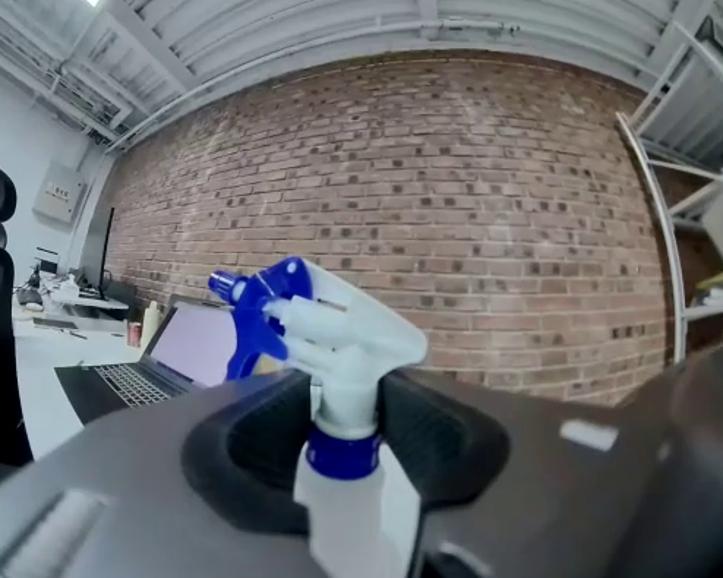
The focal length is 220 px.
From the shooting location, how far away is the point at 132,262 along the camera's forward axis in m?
0.948

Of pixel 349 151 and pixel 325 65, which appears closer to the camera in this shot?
pixel 349 151

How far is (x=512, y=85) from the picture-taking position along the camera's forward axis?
71.9 cm

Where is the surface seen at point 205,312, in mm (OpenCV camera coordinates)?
(-428, 76, 531)

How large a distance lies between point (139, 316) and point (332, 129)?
138.9 centimetres

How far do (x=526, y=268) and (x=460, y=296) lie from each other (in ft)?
0.812

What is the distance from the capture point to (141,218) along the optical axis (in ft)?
3.263

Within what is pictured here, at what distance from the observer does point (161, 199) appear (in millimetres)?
977

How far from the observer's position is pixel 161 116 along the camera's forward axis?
1.108m

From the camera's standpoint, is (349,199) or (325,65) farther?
(325,65)

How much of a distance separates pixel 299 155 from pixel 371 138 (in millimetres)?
323

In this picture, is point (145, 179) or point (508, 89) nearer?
point (508, 89)

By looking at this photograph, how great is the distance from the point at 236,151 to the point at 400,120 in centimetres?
84.5

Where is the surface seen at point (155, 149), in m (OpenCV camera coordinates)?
(-1.643, -1.079, 1.114)

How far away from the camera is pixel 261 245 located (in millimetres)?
797

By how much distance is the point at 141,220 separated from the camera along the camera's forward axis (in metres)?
0.992

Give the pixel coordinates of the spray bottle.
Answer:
[331, 338]

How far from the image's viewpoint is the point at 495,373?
2.034 ft
